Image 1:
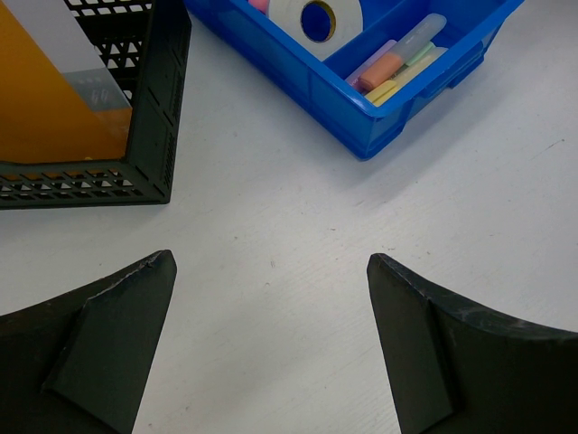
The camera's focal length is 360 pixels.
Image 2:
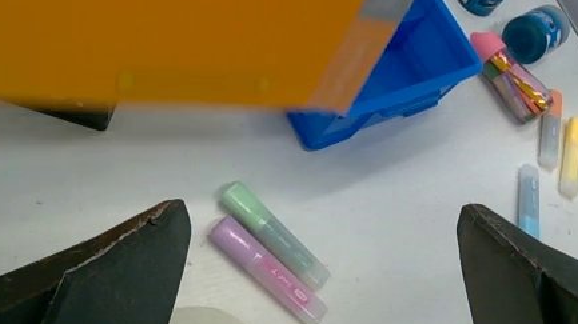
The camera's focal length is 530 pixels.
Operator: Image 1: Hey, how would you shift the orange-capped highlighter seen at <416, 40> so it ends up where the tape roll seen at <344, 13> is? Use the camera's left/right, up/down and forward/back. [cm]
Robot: left by 7.2 centimetres, then up by 3.3 centimetres, then forward by 1.1 centimetres
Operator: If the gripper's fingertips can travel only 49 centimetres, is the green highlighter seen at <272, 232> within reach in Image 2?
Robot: yes
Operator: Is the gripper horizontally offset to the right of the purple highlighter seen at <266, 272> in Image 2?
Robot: yes
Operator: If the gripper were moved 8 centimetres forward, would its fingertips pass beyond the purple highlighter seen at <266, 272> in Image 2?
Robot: no
